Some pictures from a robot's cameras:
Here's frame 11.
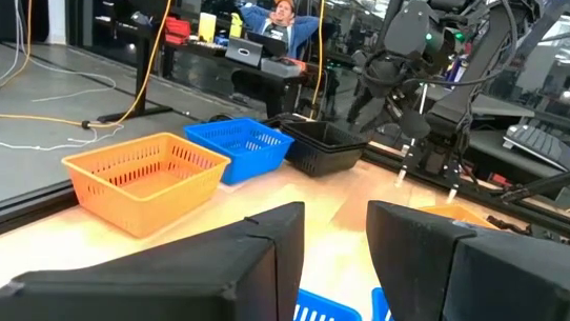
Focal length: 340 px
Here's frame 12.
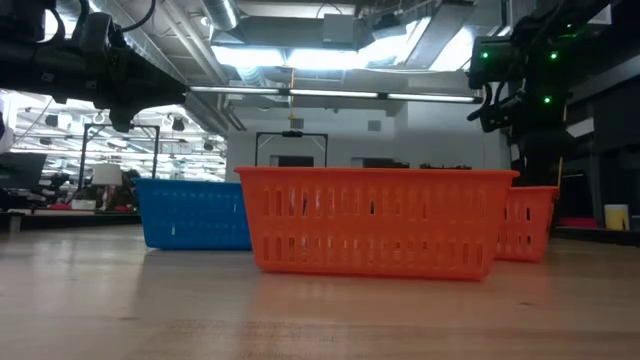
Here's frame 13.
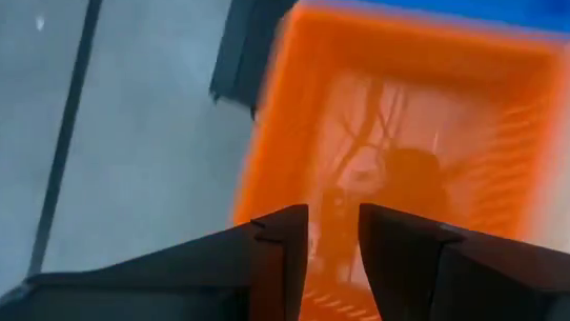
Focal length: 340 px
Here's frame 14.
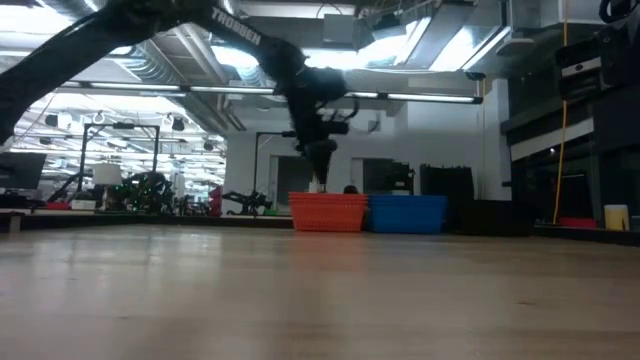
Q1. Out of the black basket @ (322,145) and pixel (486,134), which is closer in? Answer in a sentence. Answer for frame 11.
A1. The closer one is the black basket @ (322,145).

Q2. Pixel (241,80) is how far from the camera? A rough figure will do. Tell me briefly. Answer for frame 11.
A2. Around 2.1 metres.

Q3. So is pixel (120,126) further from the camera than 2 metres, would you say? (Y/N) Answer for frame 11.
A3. Y

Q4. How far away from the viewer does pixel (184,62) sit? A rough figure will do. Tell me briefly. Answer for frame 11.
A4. Somewhere near 3.5 metres.

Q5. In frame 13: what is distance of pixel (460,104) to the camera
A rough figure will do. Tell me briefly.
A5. Around 0.2 metres.

